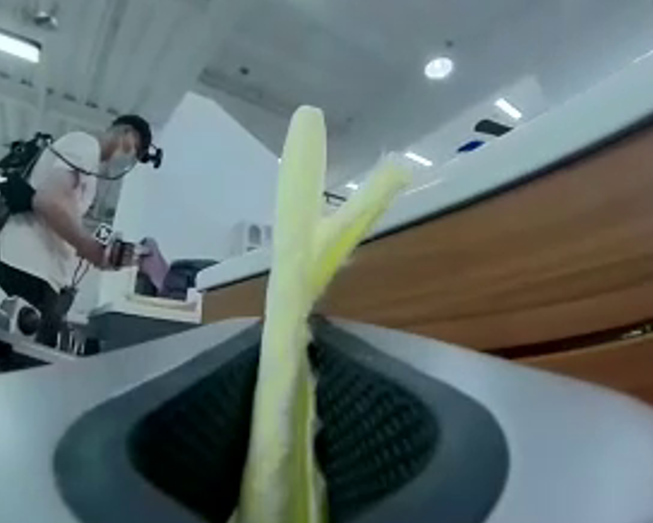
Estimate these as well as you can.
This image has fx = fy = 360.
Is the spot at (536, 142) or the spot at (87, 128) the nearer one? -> the spot at (536, 142)
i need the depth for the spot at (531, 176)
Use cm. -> 14.9 centimetres
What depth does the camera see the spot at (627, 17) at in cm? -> 385.8 centimetres
